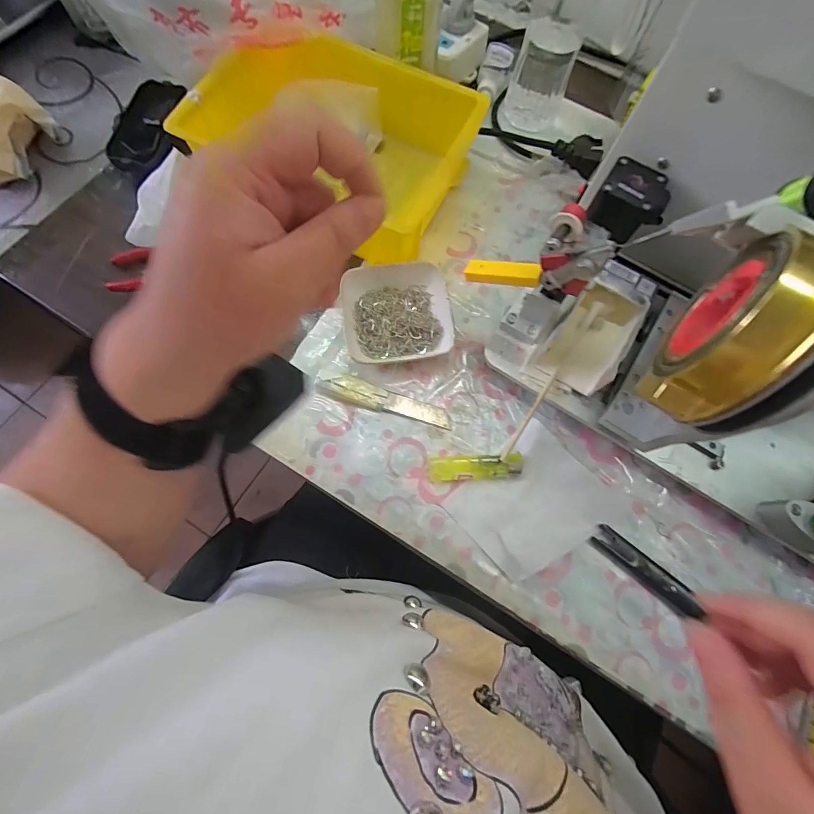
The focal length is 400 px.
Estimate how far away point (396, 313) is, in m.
0.358
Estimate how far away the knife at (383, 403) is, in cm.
34.8
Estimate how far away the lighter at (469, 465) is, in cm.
33.4
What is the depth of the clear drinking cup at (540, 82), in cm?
42.6
